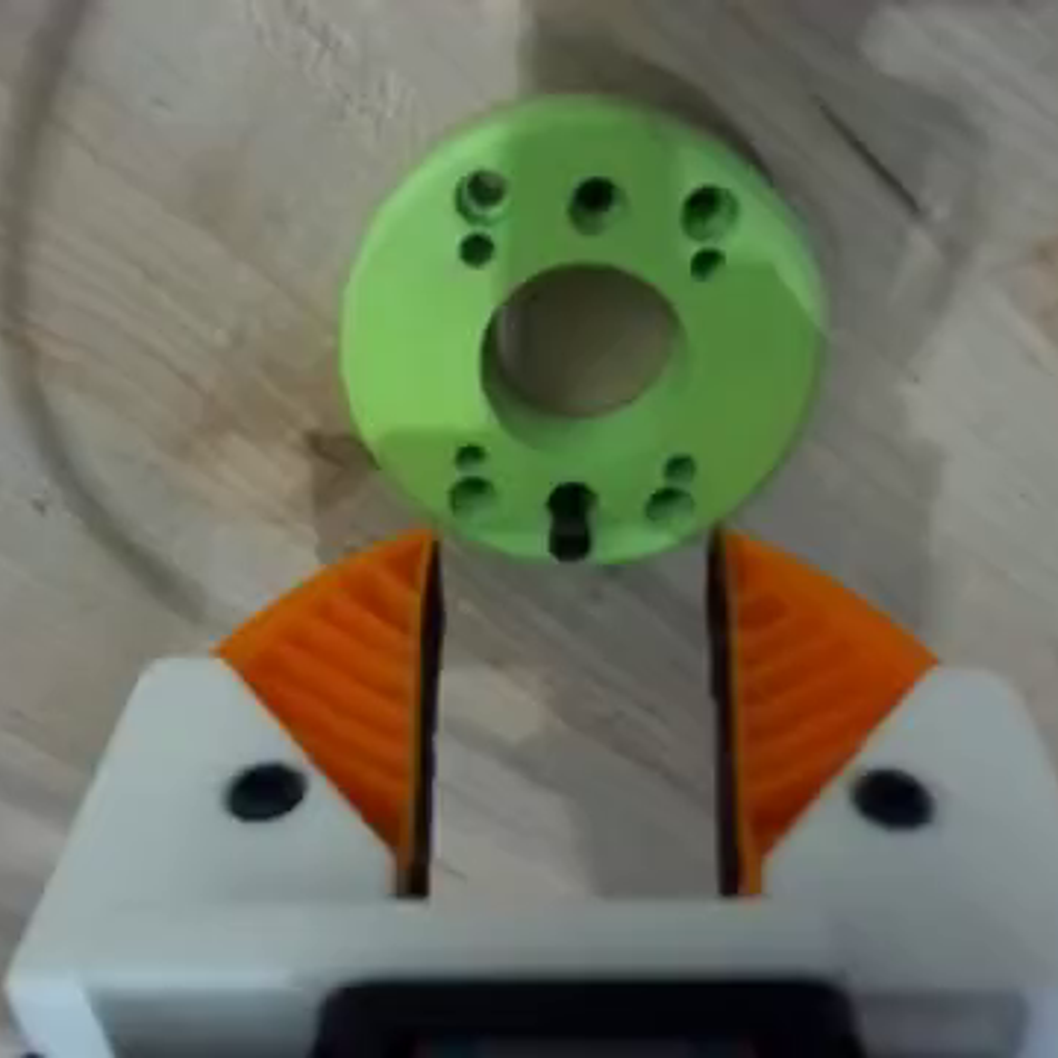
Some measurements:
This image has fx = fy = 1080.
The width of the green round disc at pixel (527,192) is nine centimetres.
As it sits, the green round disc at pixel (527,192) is two centimetres tall.
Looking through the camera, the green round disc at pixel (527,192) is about eighteen centimetres away.
